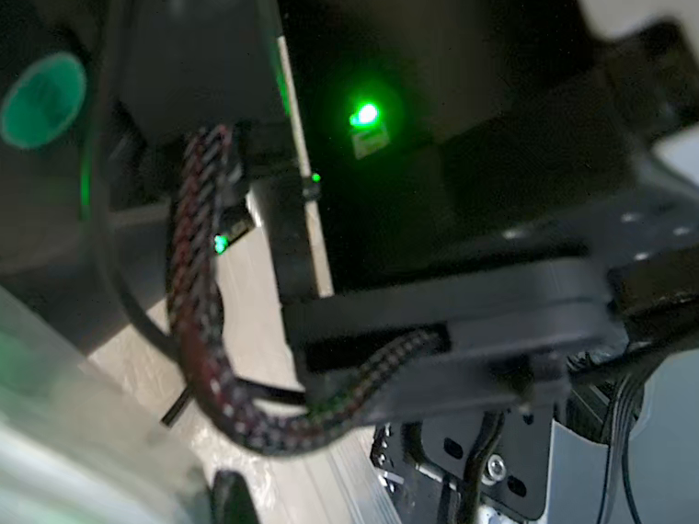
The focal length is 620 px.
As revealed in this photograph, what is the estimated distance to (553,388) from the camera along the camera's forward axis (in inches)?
4.33

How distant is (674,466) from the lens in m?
0.386

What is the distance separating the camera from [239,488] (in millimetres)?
94

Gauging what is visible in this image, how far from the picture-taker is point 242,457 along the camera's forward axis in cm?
25.2

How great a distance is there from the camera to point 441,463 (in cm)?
29.5

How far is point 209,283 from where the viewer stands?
75 millimetres

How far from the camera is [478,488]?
30.0cm

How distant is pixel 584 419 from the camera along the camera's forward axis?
35.7 cm
